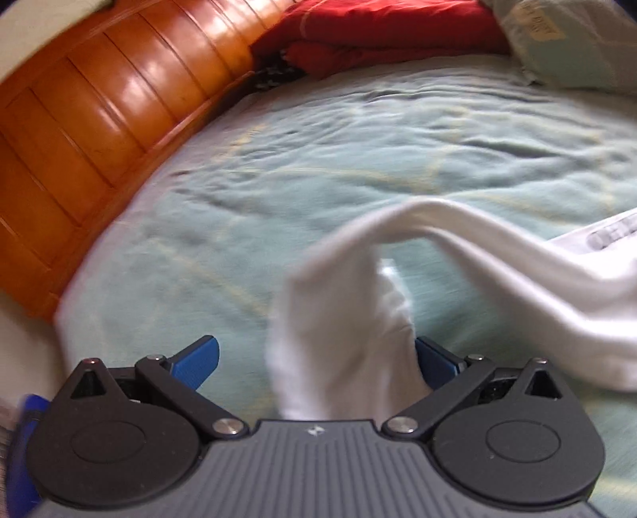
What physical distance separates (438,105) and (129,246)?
49.1 cm

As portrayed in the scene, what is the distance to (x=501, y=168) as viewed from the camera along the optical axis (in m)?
0.20

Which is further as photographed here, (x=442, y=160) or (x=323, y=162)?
(x=323, y=162)

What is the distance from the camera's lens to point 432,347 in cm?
11.4

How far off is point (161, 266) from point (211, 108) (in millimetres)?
620

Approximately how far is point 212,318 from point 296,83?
26.36 inches

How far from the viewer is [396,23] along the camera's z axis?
426 millimetres

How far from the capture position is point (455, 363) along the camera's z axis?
0.10 metres

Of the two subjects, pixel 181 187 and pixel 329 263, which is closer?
pixel 329 263

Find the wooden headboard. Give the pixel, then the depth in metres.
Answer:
[100,100], 0.493 metres

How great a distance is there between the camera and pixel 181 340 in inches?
8.69

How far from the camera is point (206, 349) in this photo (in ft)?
0.41

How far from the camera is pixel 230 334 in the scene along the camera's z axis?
204mm

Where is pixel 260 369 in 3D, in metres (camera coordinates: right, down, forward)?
(-0.034, 0.062, 0.175)

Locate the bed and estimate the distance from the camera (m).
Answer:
(358, 132), 0.327 m

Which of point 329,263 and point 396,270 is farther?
point 396,270

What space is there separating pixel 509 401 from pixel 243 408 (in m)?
0.15

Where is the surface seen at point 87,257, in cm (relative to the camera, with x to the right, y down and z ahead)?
(-50.9, -2.6, 52.2)

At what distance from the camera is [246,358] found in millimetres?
185
